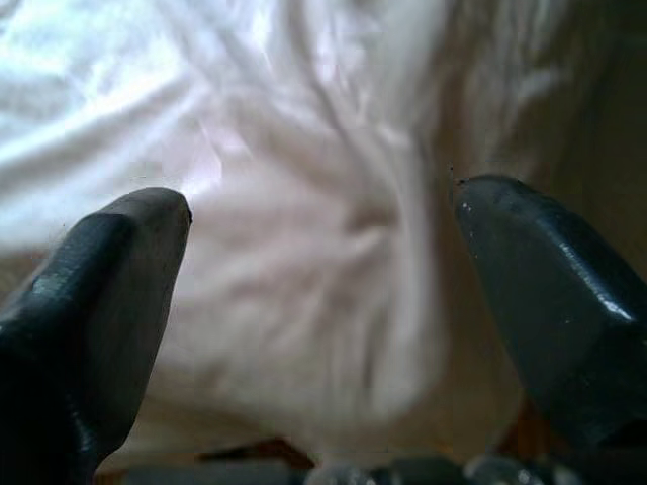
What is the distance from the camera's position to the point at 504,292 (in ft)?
0.266

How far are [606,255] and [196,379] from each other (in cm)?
14.4

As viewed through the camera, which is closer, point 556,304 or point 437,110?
point 556,304

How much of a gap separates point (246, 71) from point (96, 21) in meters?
0.118

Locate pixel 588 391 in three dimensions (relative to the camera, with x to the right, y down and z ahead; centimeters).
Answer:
(4.1, 2.4, 6.2)

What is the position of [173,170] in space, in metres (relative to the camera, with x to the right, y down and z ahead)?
(-0.064, -0.029, 0.175)

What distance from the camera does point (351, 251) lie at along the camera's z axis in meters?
0.144

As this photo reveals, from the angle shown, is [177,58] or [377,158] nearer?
[377,158]

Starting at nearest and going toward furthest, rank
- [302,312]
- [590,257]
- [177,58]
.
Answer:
[590,257] < [302,312] < [177,58]

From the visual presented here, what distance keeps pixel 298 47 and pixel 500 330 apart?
14.1 cm

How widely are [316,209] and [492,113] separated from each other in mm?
80

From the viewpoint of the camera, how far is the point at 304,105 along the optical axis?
16.1 centimetres

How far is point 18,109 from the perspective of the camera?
0.223m

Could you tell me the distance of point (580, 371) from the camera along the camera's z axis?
0.206 feet

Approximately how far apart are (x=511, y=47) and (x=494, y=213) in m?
0.116

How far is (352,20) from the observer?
0.165 meters

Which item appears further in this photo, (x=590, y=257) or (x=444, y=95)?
(x=444, y=95)

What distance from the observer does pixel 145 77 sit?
0.203 m

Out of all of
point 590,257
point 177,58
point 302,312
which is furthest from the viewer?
point 177,58

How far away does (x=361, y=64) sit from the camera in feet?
0.509

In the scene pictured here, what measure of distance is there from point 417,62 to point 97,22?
189mm

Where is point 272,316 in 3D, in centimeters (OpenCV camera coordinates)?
(-1.8, 2.9, 14.8)

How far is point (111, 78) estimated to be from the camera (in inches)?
8.29
